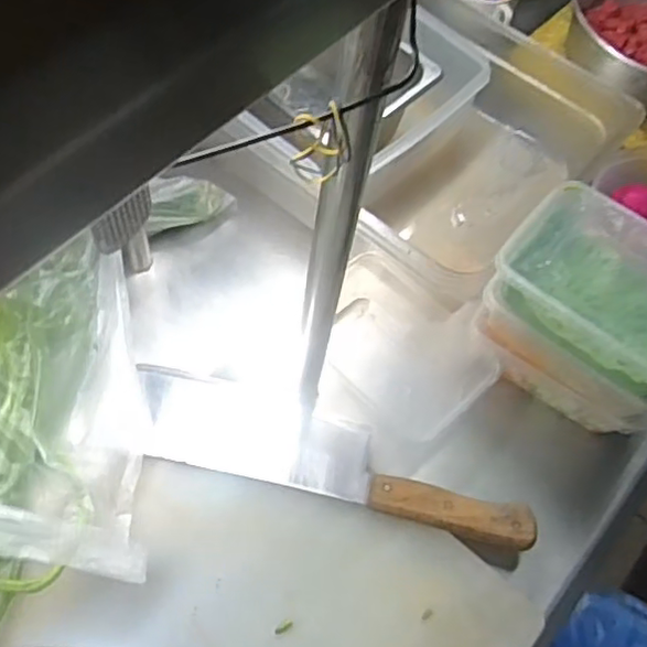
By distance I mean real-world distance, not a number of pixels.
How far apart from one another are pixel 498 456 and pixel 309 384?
7.60 inches

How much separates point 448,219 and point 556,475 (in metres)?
0.29

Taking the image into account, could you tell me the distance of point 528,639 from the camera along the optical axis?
0.54 metres

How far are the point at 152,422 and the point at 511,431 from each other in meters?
0.33

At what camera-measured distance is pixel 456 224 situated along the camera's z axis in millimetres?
760

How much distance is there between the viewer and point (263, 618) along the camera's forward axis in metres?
0.53

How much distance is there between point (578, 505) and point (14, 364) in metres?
0.51

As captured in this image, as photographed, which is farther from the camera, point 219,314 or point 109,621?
point 219,314

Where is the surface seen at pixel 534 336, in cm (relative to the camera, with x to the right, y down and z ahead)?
(17.4, 1.2, 58.7)

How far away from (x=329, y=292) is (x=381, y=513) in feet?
0.67

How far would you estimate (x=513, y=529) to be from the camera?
56.1cm

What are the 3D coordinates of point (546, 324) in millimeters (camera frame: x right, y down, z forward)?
(173, 2, 556)

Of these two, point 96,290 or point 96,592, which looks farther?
point 96,290

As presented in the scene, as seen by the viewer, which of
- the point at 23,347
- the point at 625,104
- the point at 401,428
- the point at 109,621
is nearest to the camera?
the point at 109,621

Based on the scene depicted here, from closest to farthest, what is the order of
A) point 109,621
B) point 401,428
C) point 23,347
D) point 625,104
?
point 109,621 < point 23,347 < point 401,428 < point 625,104

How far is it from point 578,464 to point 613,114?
366mm

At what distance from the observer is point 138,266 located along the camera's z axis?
68.4 centimetres

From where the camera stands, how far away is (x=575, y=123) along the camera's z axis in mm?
769

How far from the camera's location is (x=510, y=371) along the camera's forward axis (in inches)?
25.78

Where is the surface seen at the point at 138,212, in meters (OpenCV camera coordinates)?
(-0.151, -0.089, 0.561)

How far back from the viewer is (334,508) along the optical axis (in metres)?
0.57

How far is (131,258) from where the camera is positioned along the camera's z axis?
67.4 cm

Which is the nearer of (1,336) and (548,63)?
(1,336)
